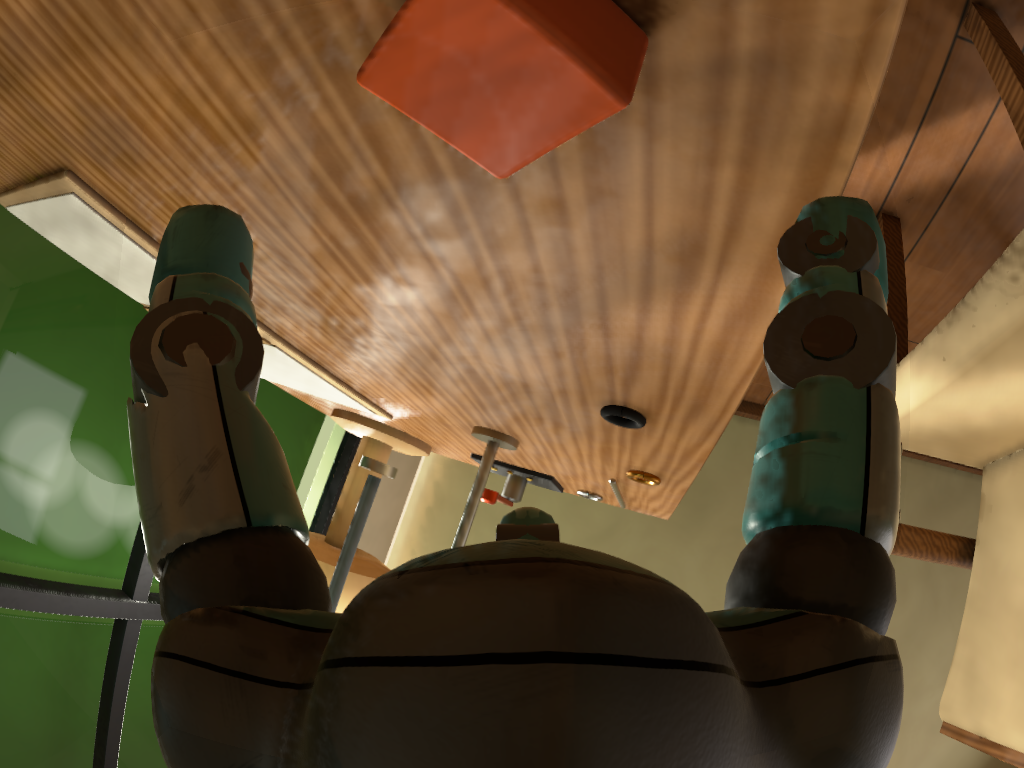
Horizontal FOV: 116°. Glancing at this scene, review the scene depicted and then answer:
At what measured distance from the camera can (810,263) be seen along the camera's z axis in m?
0.081

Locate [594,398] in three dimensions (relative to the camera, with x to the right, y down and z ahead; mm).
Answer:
(63, 11, 385)

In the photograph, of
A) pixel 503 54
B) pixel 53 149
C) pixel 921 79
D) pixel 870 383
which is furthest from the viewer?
pixel 921 79

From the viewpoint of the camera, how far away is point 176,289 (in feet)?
0.244

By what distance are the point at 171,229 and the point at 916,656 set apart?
2.941 m

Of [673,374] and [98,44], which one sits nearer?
[98,44]

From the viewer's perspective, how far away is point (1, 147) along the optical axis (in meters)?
0.245

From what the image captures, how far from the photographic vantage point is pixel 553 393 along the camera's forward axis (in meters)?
0.408

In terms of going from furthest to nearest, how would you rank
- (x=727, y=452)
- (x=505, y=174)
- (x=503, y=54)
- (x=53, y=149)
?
(x=727, y=452) > (x=53, y=149) > (x=505, y=174) > (x=503, y=54)

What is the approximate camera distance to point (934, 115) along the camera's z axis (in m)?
0.606

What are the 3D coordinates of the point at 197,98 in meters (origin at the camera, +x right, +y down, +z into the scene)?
(-0.136, -0.124, 0.166)

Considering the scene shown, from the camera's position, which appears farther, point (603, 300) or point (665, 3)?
point (603, 300)

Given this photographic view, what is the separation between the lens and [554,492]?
96.41 inches

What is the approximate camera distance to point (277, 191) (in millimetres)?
230

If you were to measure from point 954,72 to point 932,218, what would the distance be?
0.397 metres

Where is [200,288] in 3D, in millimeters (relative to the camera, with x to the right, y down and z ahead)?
(-54, -17, 76)

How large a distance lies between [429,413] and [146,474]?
63.0 centimetres

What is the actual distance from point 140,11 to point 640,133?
18.9 centimetres

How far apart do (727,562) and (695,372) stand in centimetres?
222.1

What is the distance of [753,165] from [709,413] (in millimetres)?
231

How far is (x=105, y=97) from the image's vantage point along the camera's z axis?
0.561 feet

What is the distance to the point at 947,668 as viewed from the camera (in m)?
1.588

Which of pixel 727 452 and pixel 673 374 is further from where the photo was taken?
pixel 727 452
